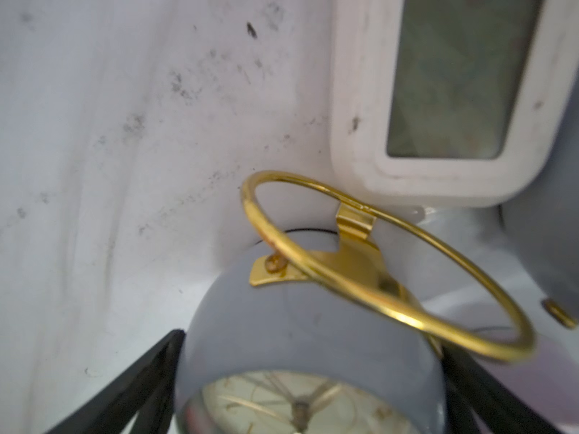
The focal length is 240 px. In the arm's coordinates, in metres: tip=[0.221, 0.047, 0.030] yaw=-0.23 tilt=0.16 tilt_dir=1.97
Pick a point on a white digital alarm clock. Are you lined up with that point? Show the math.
White digital alarm clock: at (454, 76)
Where the gripper would land: (309, 303)
Gap right in the picture ≈ 0.033 m
Gap up in the picture ≈ 0.088 m
Picture right, in the arm's axes = (cos(yaw), sin(yaw)) = (cos(-0.23), sin(-0.23)) = (0.974, -0.228)
Picture up, in the arm's axes = (-sin(yaw), cos(yaw)) = (0.228, 0.974)
Move = gap right * picture right + gap up * picture up = 0.033 * (0.974, -0.228) + 0.088 * (0.228, 0.974) = (0.052, 0.078) m
Goal = tip + move = (0.221, 0.047) + (0.052, 0.078) = (0.273, 0.125) m
Length of the move = sqrt(0.052^2 + 0.078^2) = 0.094 m
Lined up (within 0.02 m)? 0.094 >= 0.02, so no
